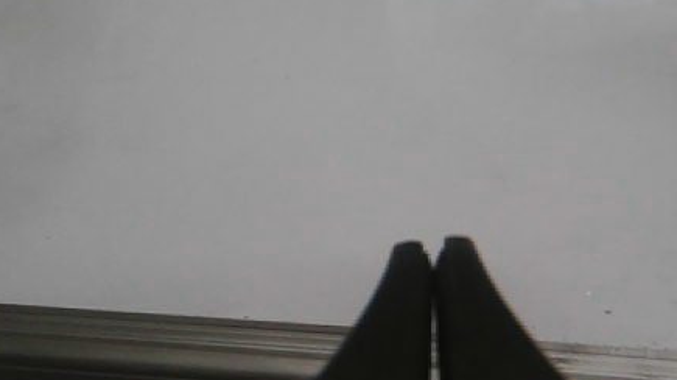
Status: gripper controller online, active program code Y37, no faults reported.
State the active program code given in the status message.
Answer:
The active program code is Y37.
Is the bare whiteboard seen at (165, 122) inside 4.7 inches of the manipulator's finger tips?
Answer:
no
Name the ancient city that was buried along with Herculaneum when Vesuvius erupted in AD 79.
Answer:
Pompeii
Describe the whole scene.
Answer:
A plain, pale grey-white surface fills most of the view, with a few tiny specks on it. A ridged, metallic-looking strip runs along the bottom edge. Two dark gripper fingers reach up from the bottom, close together, and hold nothing visible.
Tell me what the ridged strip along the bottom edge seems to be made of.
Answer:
It seems to be made of metal.
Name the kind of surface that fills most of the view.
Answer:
A plain, pale grey-white flat surface
